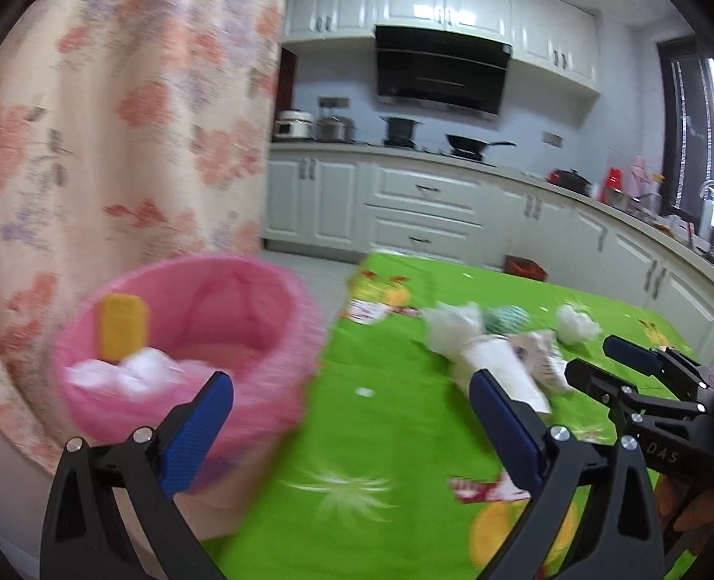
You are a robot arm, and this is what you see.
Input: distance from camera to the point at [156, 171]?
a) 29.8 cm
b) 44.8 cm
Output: a)
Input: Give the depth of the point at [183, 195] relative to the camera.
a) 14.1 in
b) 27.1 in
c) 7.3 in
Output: a)
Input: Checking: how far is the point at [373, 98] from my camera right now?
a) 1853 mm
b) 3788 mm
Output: a)
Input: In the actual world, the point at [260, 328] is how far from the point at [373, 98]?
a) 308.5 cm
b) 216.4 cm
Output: b)
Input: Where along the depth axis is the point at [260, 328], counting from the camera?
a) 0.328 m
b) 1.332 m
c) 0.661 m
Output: a)
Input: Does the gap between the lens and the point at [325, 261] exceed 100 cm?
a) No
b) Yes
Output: b)
